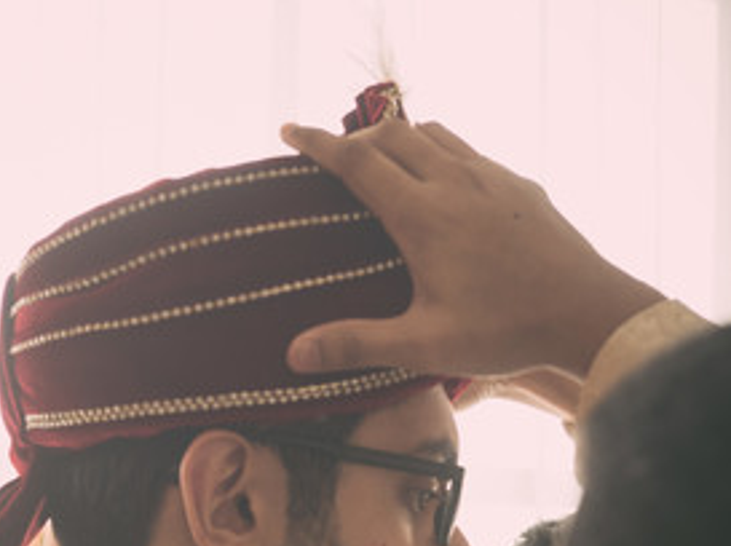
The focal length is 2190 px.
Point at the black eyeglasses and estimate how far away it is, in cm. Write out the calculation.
Pixel: (405, 467)
Endpoints: (266, 437), (459, 499)
Span in the image = √((459 - 266)² + (499 - 437)²) = 203 px
Real span ≈ 10.2 cm
Distance = focal length × real span / span in the image = 2190 × 10.2 / 203 = 110.0 cm
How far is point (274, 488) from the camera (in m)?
1.073
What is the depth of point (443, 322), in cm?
103.9
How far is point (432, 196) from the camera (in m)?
1.045
